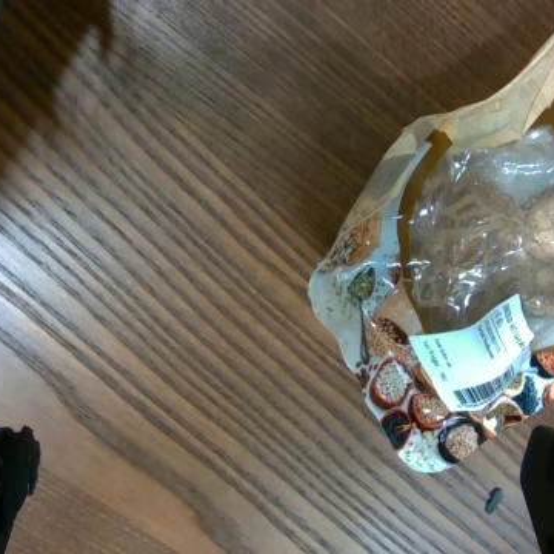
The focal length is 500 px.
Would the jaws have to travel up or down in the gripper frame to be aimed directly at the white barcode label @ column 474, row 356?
down
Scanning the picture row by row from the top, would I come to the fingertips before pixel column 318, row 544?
yes
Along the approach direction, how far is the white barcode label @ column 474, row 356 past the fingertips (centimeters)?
about 7.3 cm
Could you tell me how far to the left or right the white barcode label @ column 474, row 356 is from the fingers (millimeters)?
right by 70 mm
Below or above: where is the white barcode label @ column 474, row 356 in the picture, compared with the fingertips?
above
